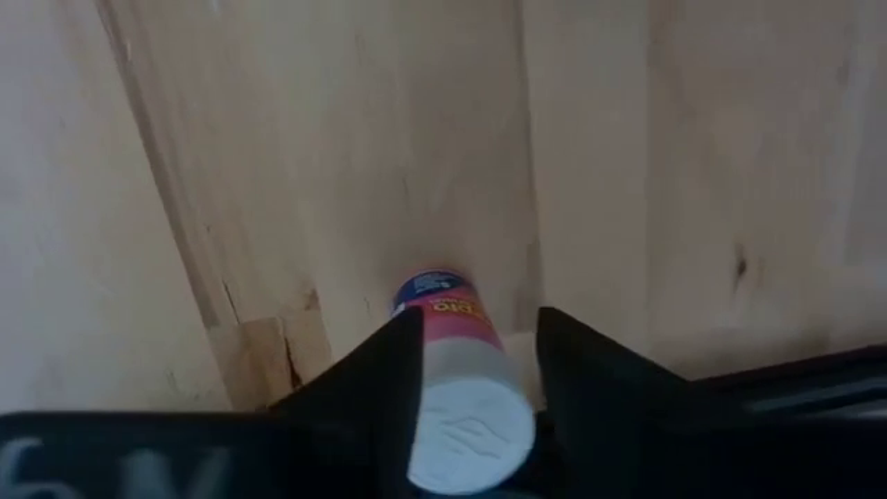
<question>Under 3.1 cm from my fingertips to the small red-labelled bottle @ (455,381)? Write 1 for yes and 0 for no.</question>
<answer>1</answer>
